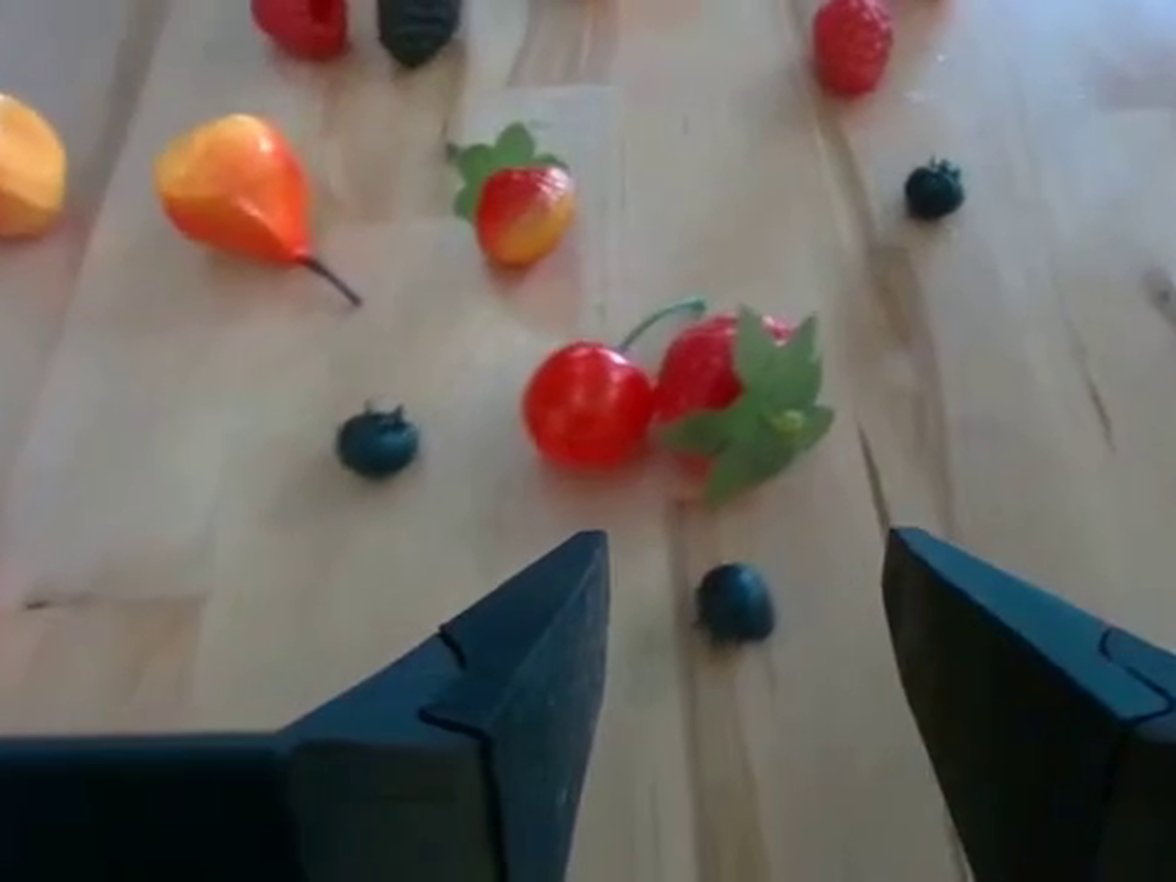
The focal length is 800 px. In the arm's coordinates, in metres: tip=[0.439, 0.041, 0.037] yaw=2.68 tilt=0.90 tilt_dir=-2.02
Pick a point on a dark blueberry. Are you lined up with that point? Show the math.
Dark blueberry: pixel (733, 601)
Spot straight below the gripper: (743, 663)
Error right in the picture ≈ -0.002 m
Error up in the picture ≈ 0.009 m
Picture right, in the arm's axes = (cos(yaw), sin(yaw)) = (cos(2.68), sin(2.68)) = (-0.895, 0.445)
Picture up, in the arm's axes = (-sin(yaw), cos(yaw)) = (-0.445, -0.895)
Move = error right * picture right + error up * picture up = -0.002 * (-0.895, 0.445) + 0.009 * (-0.445, -0.895) = (-0.002, -0.009) m
Goal = tip + move = (0.439, 0.041) + (-0.002, -0.009) = (0.437, 0.032) m
Length of the move = sqrt((-0.002)^2 + (-0.009)^2) = 0.009 m
Lined up (within 0.02 m)? 0.009 < 0.02, so yes
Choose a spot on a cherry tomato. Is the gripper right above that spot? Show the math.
Cherry tomato: pixel (584, 403)
Spot straight below the gripper: (743, 663)
Error right in the picture ≈ -0.030 m
Error up in the picture ≈ 0.044 m
Picture right, in the arm's axes = (cos(yaw), sin(yaw)) = (cos(2.68), sin(2.68)) = (-0.895, 0.445)
Picture up, in the arm's axes = (-sin(yaw), cos(yaw)) = (-0.445, -0.895)
Move = error right * picture right + error up * picture up = -0.030 * (-0.895, 0.445) + 0.044 * (-0.445, -0.895) = (0.007, -0.053) m
Goal = tip + move = (0.439, 0.041) + (0.007, -0.053) = (0.446, -0.012) m
Length of the move = sqrt(0.007^2 + (-0.053)^2) = 0.053 m
Lined up (within 0.02 m)? 0.053 >= 0.02, so no
